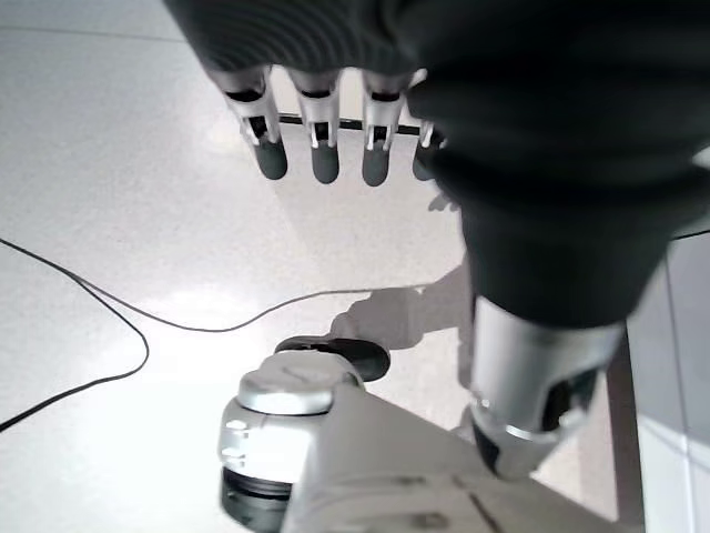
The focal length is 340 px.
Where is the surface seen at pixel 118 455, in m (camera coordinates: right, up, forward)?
(-0.379, -0.264, 0.567)

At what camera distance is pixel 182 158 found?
2.191 feet

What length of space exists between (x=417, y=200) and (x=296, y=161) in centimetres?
25.2

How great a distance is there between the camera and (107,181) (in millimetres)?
655

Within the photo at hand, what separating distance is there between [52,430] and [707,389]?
94.3 centimetres

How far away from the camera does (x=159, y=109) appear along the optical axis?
0.69 m

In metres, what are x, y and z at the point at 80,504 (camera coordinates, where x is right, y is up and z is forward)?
(-0.426, -0.332, 0.547)

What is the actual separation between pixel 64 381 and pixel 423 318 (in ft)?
2.07

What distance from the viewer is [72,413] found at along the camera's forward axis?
22.72 inches

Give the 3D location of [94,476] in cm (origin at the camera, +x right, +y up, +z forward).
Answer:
(-41.1, -29.4, 55.8)

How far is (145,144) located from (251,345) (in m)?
0.44

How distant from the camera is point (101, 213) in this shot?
643 millimetres

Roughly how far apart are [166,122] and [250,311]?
41.2cm

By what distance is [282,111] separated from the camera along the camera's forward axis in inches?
26.85

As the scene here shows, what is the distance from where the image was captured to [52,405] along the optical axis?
1.898 ft

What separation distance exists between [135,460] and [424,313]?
0.55 m

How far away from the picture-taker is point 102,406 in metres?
0.58

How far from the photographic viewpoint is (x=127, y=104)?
26.99 inches
